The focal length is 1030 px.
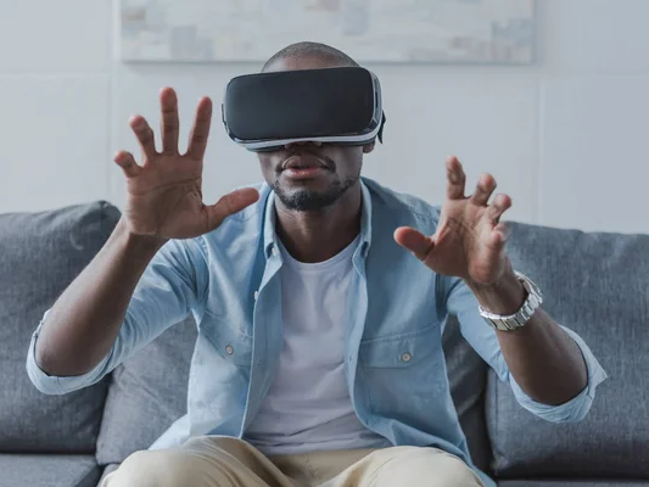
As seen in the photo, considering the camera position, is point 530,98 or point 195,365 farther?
point 530,98

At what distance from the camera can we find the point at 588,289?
211 centimetres

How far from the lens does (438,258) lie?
1422mm

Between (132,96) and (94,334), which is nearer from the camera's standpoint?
(94,334)

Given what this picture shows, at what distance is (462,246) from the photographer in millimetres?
1428

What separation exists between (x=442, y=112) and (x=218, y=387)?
1.05 metres

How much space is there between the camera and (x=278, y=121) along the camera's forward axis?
64.8 inches

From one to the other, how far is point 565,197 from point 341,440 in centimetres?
105

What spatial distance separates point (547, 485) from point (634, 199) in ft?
2.77

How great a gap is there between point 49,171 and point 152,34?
1.43 ft

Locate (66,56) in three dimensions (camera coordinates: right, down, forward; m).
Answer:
(-0.65, -0.47, 2.56)

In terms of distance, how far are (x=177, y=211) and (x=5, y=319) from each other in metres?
0.88

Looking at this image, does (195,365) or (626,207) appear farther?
(626,207)

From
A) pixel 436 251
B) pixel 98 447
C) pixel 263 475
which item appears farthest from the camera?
pixel 98 447

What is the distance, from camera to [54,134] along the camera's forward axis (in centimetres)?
258

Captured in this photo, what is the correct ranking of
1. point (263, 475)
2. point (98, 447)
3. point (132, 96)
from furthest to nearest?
point (132, 96) → point (98, 447) → point (263, 475)

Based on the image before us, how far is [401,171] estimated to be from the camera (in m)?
2.53

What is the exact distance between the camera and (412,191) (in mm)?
2526

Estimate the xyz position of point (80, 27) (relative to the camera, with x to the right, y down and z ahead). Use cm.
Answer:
(-61, -54, 256)

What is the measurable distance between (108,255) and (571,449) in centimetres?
102

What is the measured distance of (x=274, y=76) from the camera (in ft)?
5.42

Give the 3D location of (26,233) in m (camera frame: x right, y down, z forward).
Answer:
(-0.65, -0.02, 2.23)

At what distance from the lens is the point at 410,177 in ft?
8.31
